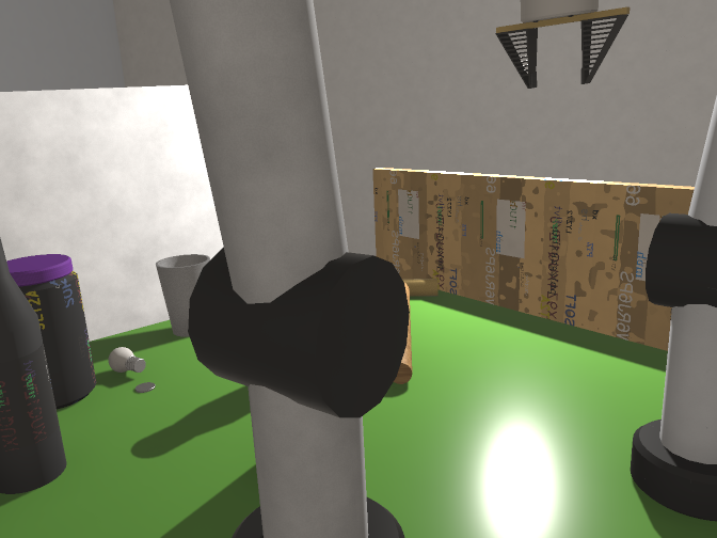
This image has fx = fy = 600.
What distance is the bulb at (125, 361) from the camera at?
About 682 mm.
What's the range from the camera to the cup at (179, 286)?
About 777 mm.
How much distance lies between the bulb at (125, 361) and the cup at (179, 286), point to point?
About 132 mm.
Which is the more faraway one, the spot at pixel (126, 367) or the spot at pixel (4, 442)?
The spot at pixel (126, 367).
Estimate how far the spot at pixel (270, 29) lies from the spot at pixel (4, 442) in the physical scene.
About 404 mm.
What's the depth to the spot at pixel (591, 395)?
About 608 mm.
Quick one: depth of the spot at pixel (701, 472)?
About 426 mm.
